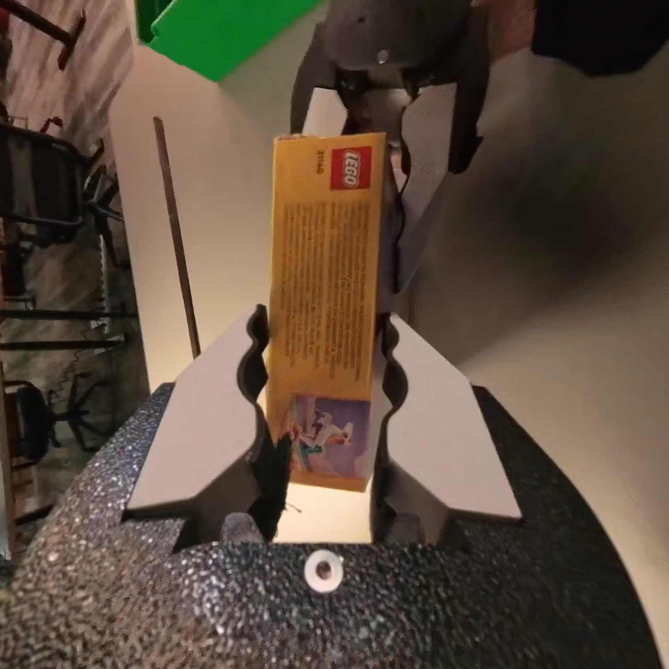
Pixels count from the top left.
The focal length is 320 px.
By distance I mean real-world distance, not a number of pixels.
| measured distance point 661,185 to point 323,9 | 36 cm |
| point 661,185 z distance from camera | 22 cm |
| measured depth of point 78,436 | 245 cm |
